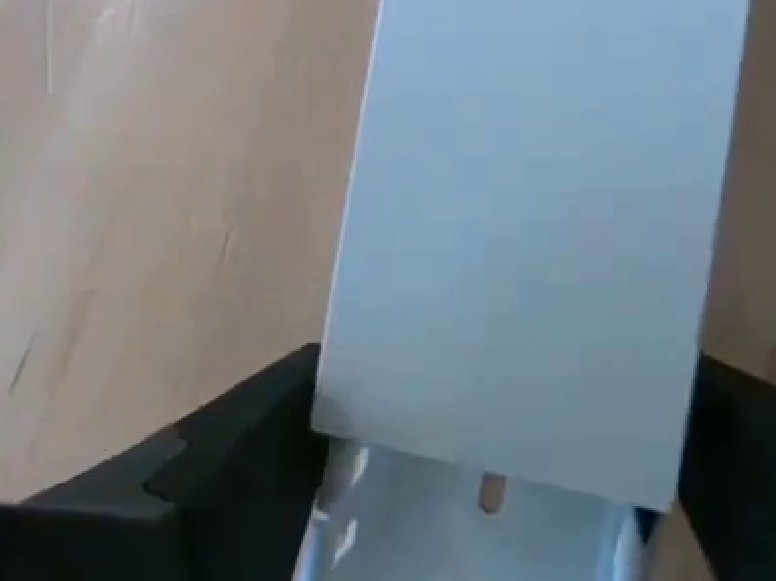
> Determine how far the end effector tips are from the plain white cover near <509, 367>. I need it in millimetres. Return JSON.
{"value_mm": 27}
